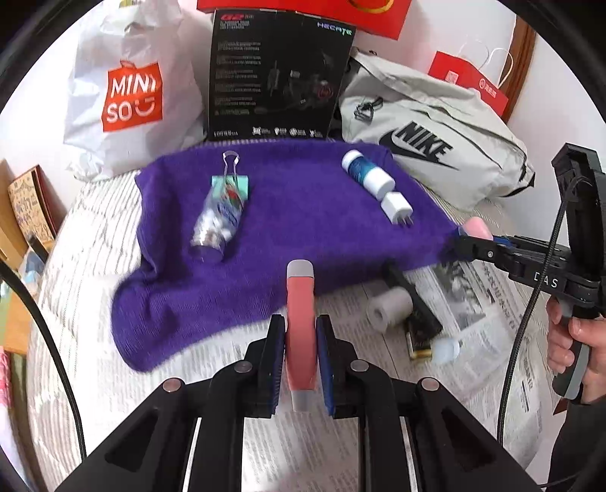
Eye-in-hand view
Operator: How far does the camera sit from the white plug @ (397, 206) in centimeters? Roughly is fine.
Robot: 25 centimeters
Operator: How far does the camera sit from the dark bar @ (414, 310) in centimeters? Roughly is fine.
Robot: 18 centimeters
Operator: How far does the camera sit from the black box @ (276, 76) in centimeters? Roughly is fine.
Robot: 26 centimeters
